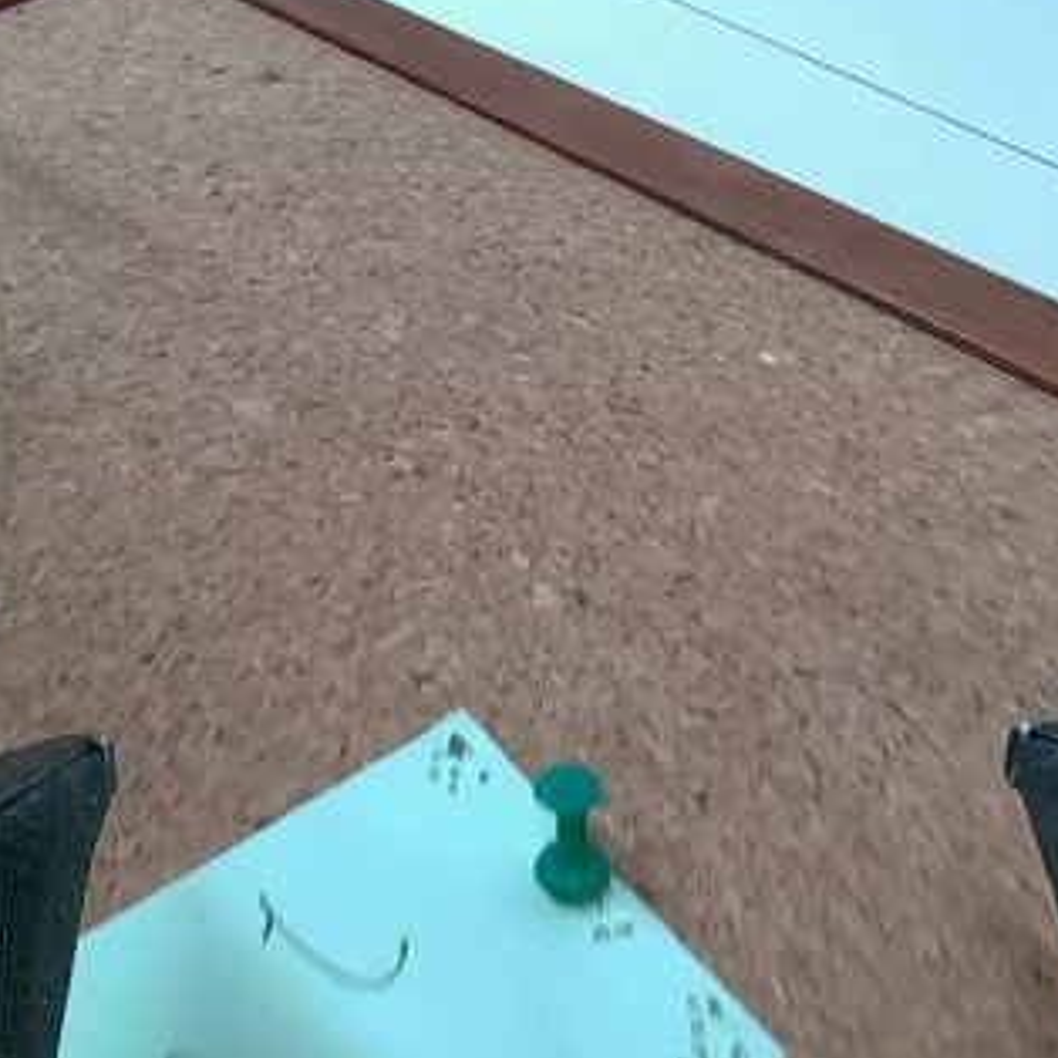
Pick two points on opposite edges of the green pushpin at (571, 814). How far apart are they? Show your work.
True size ≈ 1.4 cm
Opposite edges: (570, 762), (575, 903)
Size in the image = √((575 − 570)² + (903 − 762)²) = 141 px
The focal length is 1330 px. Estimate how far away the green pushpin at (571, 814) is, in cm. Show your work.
Distance = focal length × true size ÷ size in the image = 1330 × 1.4 ÷ 141 = 13.2 cm
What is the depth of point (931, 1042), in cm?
12.3
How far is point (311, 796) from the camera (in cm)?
14.3
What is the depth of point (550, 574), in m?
0.16
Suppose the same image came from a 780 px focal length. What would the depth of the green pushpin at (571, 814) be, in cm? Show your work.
Distance = focal length × true size ÷ size in the image = 780 × 1.4 ÷ 141 = 7.7 cm
